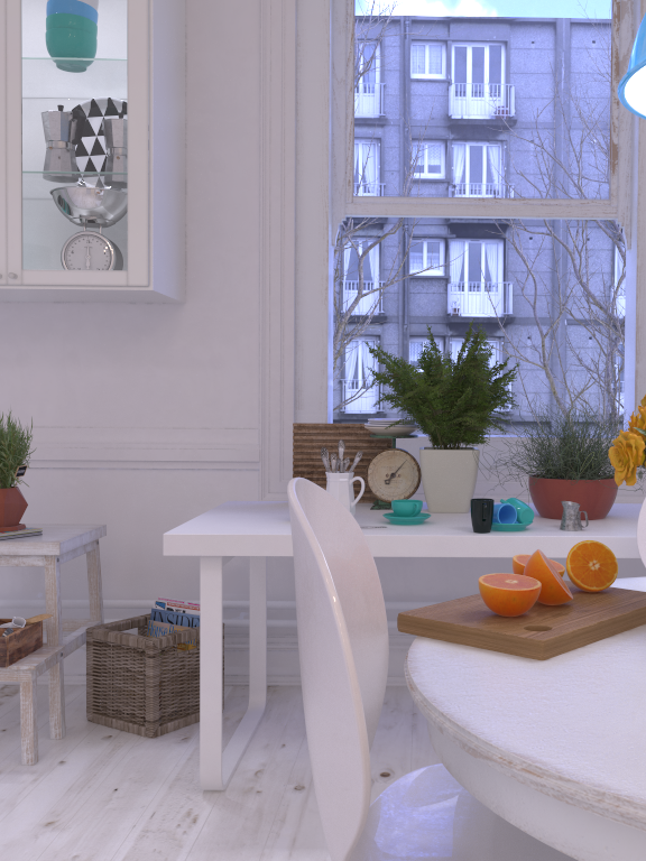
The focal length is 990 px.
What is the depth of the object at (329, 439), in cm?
296.5
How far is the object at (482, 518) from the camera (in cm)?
231.3
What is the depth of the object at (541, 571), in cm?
136.3
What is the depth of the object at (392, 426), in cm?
286.8
